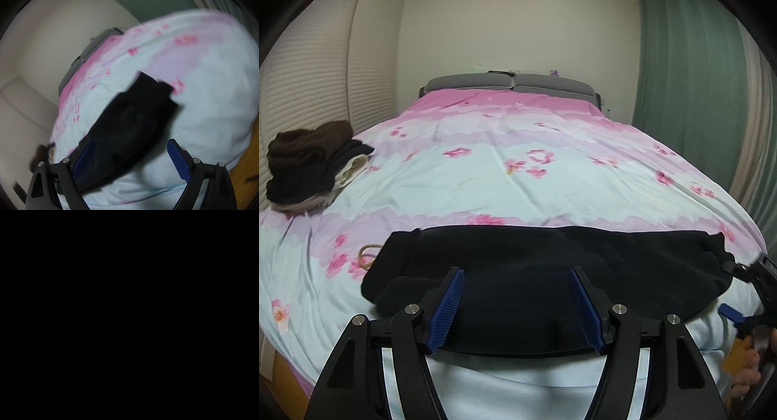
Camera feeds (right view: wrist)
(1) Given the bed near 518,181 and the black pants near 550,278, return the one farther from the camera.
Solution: the bed
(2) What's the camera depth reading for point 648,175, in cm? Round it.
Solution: around 46 centimeters
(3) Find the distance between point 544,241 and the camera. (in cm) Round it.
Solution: around 23 centimeters
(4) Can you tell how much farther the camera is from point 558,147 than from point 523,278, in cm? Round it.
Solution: around 33 centimeters
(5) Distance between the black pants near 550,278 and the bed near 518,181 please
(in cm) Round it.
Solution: around 25 centimeters
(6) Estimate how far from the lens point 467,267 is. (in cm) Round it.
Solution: around 19 centimeters
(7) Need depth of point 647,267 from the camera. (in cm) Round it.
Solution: around 19 centimeters
